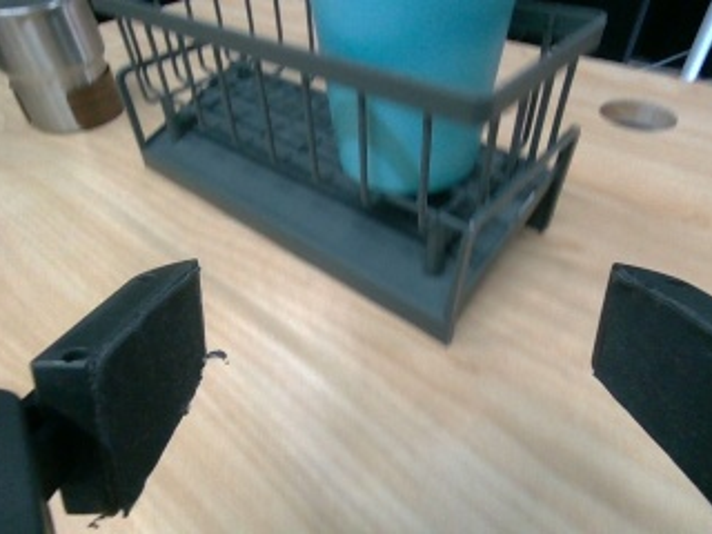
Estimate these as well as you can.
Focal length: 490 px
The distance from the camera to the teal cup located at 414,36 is 6 in.
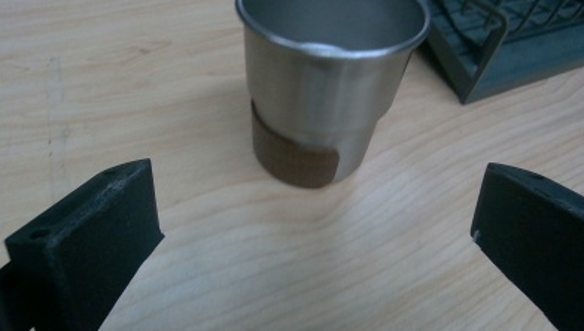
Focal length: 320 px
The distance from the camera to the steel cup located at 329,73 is 4 in.
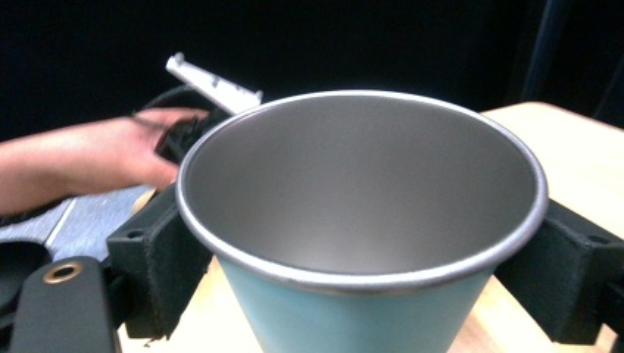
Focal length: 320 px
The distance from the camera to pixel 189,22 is 29 in.
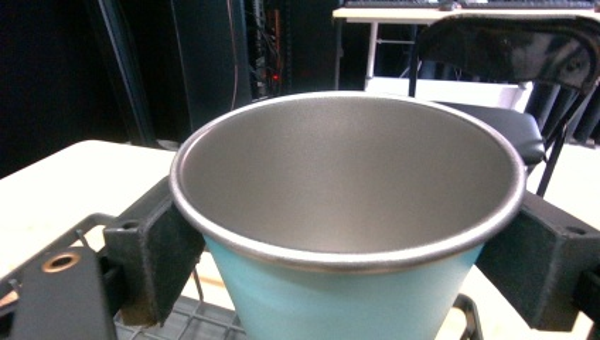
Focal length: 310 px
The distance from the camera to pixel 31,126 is 43 in.
